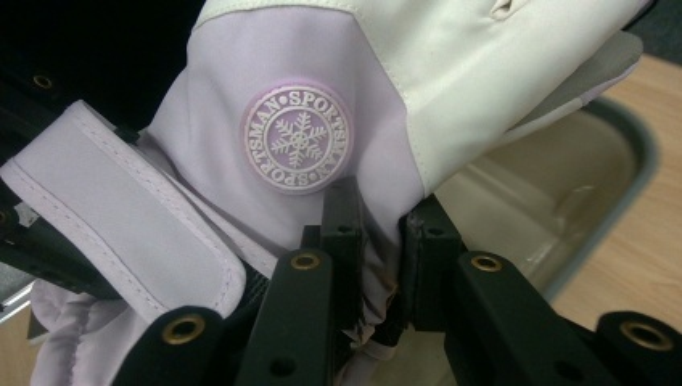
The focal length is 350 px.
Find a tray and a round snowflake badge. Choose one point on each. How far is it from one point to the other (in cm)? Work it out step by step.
Tray: pixel (581, 193), depth ~ 21.8 cm
Round snowflake badge: pixel (296, 145), depth ~ 8.6 cm
Gap across the image ~ 16.3 cm
Depth gap = 21.8 - 8.6 = 13.2 cm
Total distance = sqrt(gap across the image**2 + depth gap**2) = sqrt(16.3**2 + 13.2**2) = 21.0 cm
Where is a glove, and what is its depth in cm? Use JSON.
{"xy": [386, 89], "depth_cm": 8.8}
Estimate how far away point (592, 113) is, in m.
0.186
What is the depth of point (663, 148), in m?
0.256
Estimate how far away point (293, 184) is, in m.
0.088
